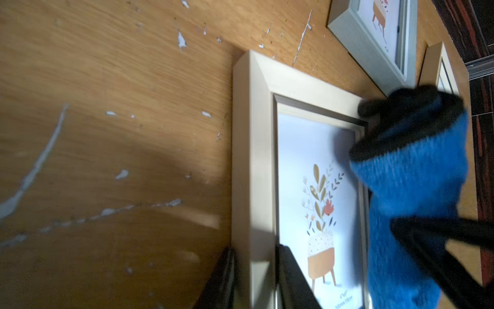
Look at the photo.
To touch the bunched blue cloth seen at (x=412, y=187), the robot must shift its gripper 10.8 cm right, 1.8 cm up and 3.0 cm forward.
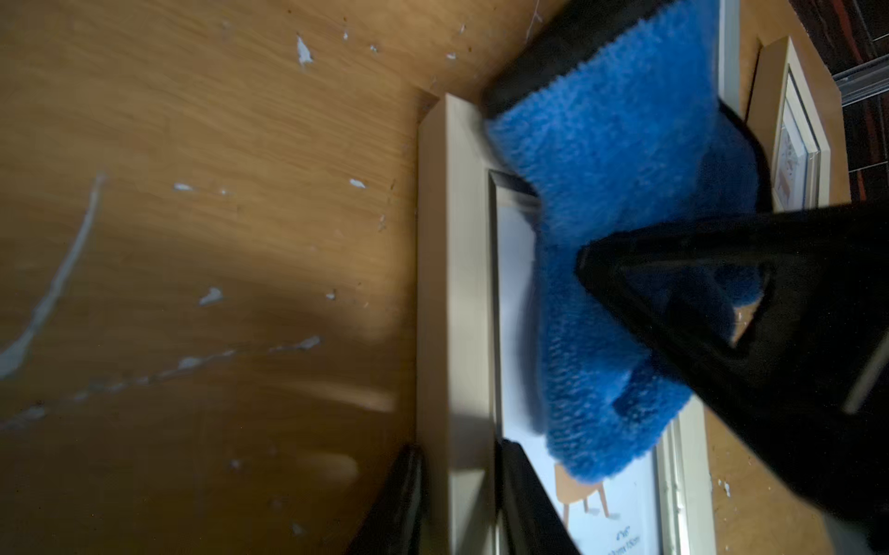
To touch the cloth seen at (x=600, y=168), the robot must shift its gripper 4.8 cm right, 7.2 cm up and 4.0 cm forward.
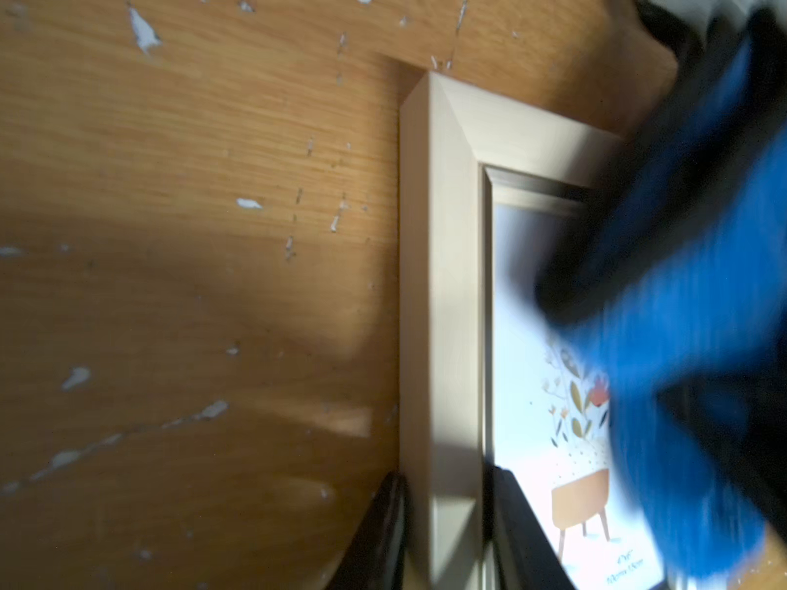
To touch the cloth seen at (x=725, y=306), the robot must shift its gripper 8.3 cm right, 4.2 cm up and 2.1 cm forward.
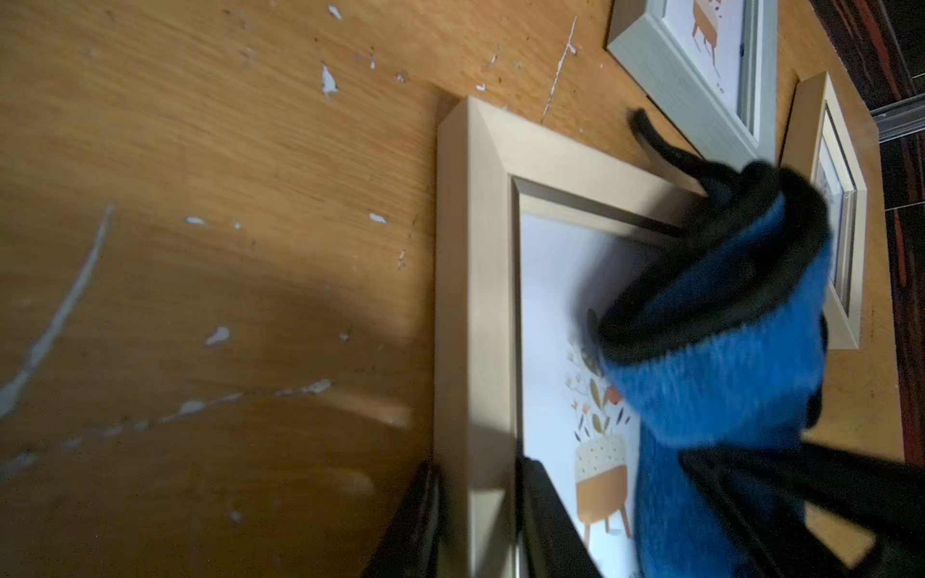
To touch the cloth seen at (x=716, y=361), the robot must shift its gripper 7.6 cm right, 2.4 cm up and 1.7 cm forward.
